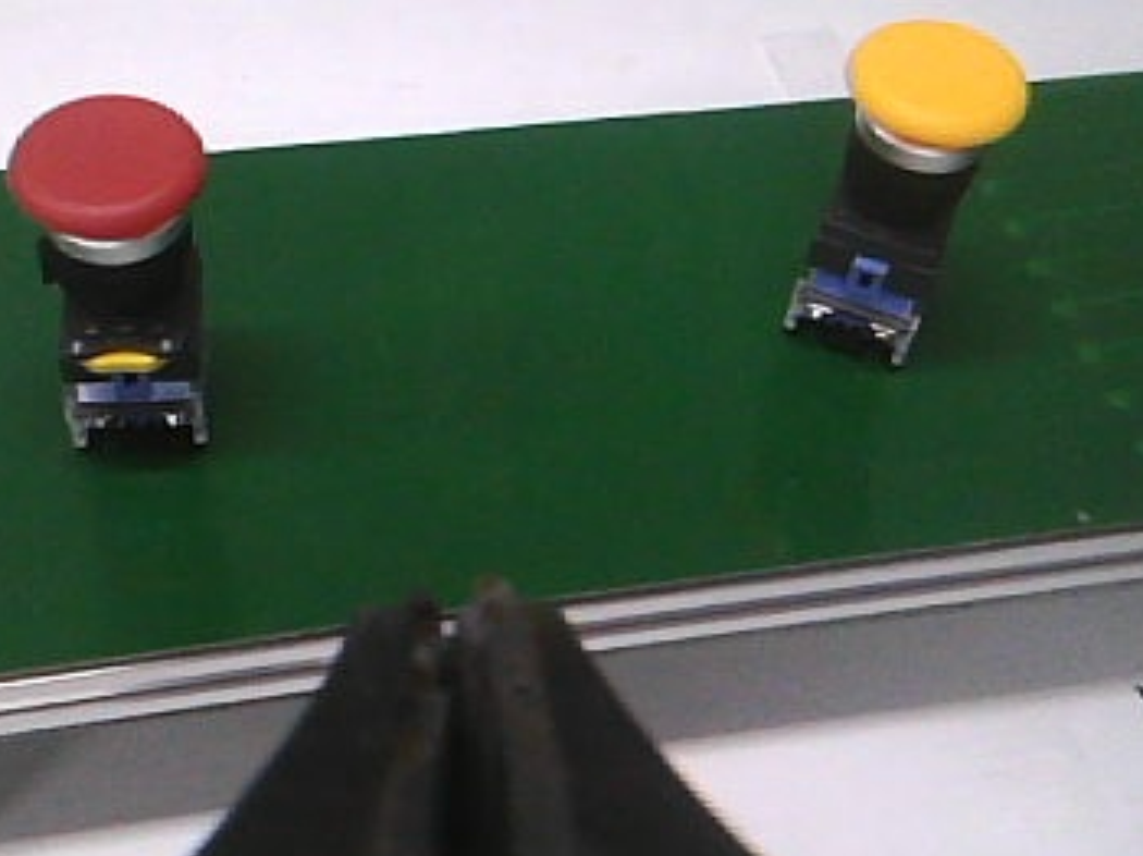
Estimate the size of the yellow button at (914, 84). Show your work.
Actual size ≈ 3.5 cm
Edges: (850, 84), (1023, 84)
Apparent size = 1023 − 850 = 173 px
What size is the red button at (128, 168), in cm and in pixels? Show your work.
Actual size ≈ 3.6 cm
Edges: (11, 168), (204, 168)
Apparent size = 204 − 11 = 193 px
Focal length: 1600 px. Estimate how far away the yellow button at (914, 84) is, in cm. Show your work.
Distance from the camera = focal length × actual size ÷ apparent size = 1600 × 3.5 ÷ 173 = 32.4 cm
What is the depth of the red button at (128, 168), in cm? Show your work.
Distance from the camera = focal length × actual size ÷ apparent size = 1600 × 3.6 ÷ 193 = 29.8 cm
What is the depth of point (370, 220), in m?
0.41
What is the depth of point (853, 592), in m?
0.34
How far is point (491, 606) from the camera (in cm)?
11.6
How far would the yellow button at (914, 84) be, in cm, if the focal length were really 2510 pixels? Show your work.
Distance from the camera = focal length × actual size ÷ apparent size = 2510 × 3.5 ÷ 173 = 50.8 cm
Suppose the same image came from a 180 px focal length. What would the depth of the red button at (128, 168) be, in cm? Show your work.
Distance from the camera = focal length × actual size ÷ apparent size = 180 × 3.6 ÷ 193 = 3.4 cm
